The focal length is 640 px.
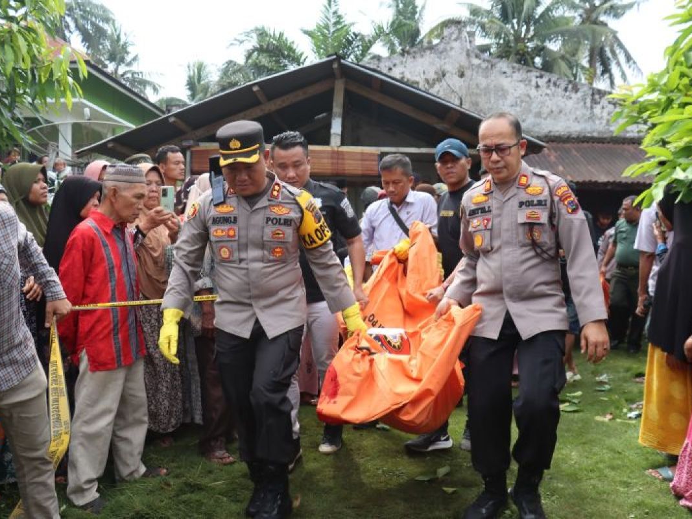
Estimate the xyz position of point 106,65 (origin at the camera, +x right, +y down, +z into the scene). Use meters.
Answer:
(-14.56, -11.76, 39.14)

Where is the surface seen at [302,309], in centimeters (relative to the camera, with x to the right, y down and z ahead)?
(-24, 28, 358)

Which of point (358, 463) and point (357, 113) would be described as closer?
point (358, 463)

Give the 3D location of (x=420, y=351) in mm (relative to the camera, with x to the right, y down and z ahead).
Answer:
(412, 507, 3514)

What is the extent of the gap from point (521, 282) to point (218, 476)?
230 cm

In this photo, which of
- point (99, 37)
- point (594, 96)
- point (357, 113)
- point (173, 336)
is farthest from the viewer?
point (99, 37)

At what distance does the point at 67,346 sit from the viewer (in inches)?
155

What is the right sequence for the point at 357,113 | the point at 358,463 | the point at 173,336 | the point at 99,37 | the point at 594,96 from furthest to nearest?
the point at 99,37, the point at 594,96, the point at 357,113, the point at 358,463, the point at 173,336

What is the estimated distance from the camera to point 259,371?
3396mm

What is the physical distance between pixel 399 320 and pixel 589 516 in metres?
1.70

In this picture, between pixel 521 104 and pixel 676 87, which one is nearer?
pixel 676 87

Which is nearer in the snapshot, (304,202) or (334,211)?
(304,202)

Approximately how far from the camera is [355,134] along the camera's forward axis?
12.3 m

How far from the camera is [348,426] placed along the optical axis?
5.02 meters

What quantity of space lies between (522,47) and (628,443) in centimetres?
2593

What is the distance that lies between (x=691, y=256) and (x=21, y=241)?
12.1 ft

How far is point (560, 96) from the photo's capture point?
16.3 metres

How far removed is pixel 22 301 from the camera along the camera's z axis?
12.5 ft

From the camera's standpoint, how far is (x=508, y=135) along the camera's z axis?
329 centimetres

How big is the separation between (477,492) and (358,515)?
76 centimetres

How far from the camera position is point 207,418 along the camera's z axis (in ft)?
14.9

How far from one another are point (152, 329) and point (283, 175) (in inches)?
54.8

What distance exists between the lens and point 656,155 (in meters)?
3.75
